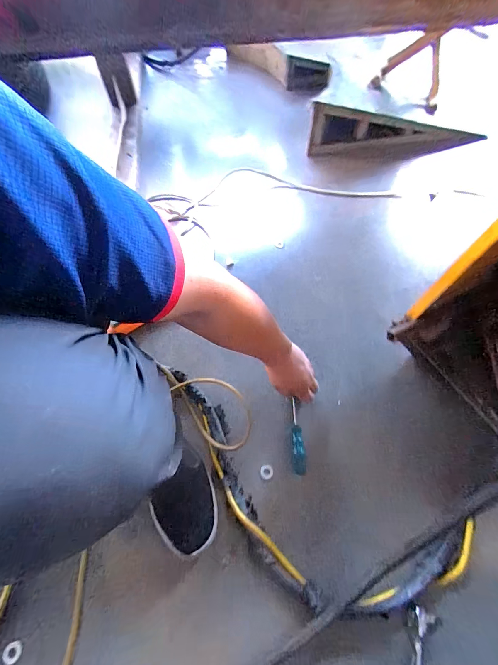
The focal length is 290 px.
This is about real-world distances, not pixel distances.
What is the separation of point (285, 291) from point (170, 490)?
0.512 metres

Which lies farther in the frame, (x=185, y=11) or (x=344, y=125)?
(x=344, y=125)

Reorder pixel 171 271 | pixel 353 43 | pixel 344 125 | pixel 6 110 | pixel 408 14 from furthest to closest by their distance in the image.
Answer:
pixel 353 43, pixel 344 125, pixel 408 14, pixel 171 271, pixel 6 110

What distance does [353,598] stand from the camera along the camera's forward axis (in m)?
0.420

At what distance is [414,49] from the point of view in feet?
3.484

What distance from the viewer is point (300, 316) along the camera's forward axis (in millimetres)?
726

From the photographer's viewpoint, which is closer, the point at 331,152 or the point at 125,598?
the point at 125,598

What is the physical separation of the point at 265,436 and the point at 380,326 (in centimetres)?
36.6

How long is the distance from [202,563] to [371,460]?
333 millimetres

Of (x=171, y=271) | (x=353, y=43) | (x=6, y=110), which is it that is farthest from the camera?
(x=353, y=43)

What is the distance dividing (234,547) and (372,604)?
224 mm

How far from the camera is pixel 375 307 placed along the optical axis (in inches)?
27.97

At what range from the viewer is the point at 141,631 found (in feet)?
1.457

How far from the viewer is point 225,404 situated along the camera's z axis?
2.040 ft

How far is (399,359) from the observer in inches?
24.65

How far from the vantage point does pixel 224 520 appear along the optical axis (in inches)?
19.48

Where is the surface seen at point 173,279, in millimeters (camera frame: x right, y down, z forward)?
(-62, -43, 239)

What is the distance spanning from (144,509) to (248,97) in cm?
139.9

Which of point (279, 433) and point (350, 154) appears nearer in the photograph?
point (279, 433)

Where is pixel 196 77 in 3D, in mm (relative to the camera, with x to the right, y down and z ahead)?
(-241, -1164, 1341)

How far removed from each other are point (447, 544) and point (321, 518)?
203 mm

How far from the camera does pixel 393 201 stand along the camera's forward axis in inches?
35.82

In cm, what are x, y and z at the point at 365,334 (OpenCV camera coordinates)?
(27.2, 0.6, 67.6)
